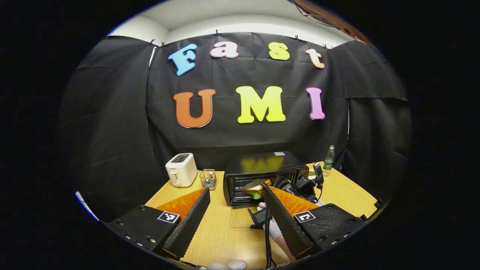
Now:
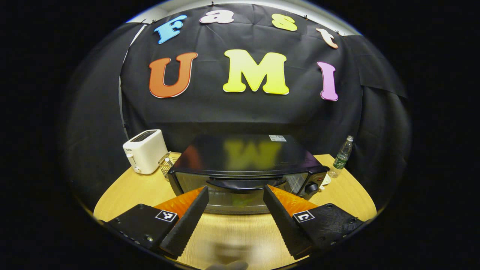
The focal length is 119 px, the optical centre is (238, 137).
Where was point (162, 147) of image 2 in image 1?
[195, 167]
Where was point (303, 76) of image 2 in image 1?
[295, 103]
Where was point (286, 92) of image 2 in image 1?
[283, 119]
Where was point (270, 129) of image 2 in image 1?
[274, 148]
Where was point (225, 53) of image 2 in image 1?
[236, 90]
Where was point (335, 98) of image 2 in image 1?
[322, 116]
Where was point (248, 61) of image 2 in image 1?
[254, 97]
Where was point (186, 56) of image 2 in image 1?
[206, 92]
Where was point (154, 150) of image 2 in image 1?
[191, 169]
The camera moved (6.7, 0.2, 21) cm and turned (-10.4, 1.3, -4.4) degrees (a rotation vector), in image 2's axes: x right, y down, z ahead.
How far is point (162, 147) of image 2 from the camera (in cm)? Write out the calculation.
Same point in image 1: (195, 167)
Lens distortion: too large to triangulate
Estimated depth: about 48.5 cm
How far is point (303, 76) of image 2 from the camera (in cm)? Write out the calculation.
Same point in image 1: (295, 103)
Lens distortion: too large to triangulate
Estimated depth: about 50.1 cm
